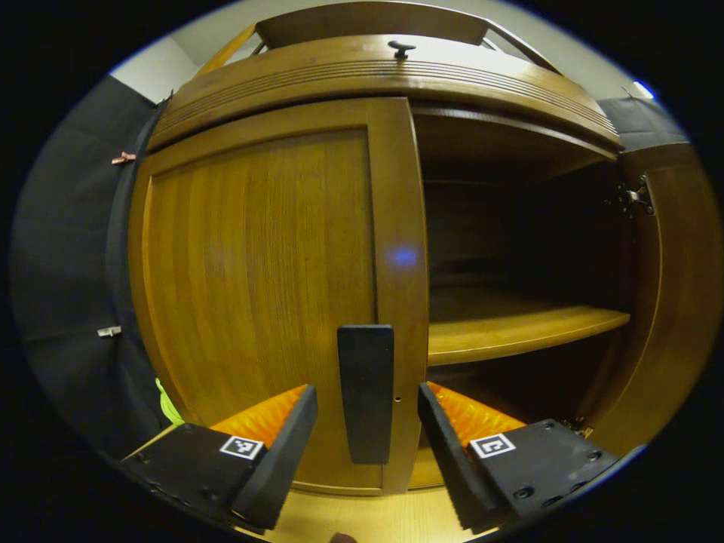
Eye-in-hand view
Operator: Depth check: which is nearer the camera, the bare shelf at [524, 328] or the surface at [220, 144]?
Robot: the surface at [220, 144]
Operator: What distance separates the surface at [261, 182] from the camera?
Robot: 158 millimetres
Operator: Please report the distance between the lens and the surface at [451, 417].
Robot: 87 millimetres
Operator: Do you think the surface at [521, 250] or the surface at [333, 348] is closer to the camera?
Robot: the surface at [333, 348]
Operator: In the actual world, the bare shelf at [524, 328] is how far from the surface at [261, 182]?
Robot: 264 millimetres
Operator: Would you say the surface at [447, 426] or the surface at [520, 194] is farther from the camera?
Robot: the surface at [520, 194]
